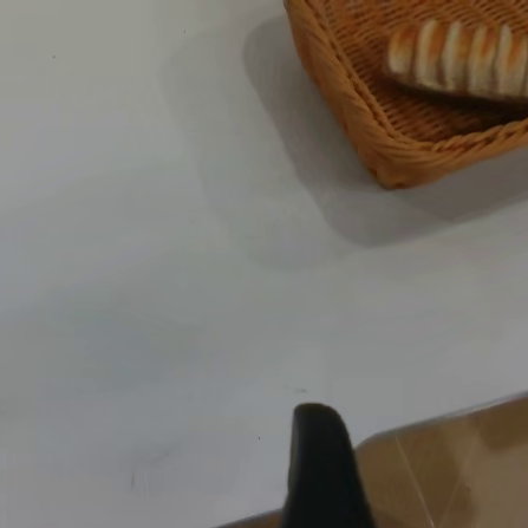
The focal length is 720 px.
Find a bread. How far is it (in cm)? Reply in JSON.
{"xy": [477, 62], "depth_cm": 44.4}
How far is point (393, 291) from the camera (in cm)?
46.0
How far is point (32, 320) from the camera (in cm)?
45.1
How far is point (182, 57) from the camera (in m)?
0.534
